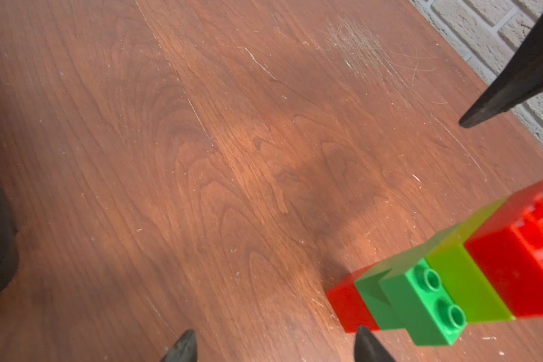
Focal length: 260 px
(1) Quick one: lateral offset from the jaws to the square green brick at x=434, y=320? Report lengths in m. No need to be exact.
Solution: Right 0.06 m
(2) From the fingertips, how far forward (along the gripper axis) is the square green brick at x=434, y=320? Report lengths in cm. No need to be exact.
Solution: 1 cm
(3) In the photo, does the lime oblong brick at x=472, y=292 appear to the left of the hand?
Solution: Nope
